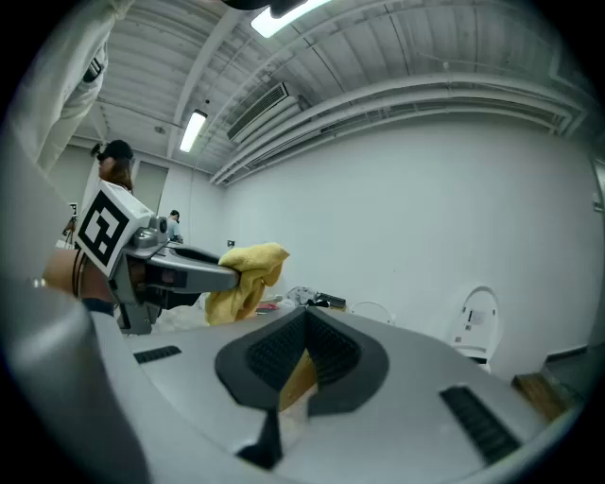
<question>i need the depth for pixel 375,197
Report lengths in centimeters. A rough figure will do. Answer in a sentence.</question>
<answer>Pixel 375,197 sits 121 cm from the camera.</answer>
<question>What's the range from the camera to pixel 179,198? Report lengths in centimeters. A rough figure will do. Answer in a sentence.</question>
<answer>The z-distance from the camera to pixel 179,198 is 277 cm.</answer>
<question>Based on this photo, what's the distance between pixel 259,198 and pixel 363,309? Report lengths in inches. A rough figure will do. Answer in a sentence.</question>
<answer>The real-world distance between pixel 259,198 and pixel 363,309 is approximately 89 in.</answer>
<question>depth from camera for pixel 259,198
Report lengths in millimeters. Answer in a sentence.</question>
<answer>The z-distance from the camera to pixel 259,198 is 2402 mm.</answer>
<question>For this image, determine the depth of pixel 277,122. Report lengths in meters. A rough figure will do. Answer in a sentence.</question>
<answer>The estimated depth of pixel 277,122 from the camera is 1.49 m.</answer>
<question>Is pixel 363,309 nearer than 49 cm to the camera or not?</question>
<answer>No.</answer>
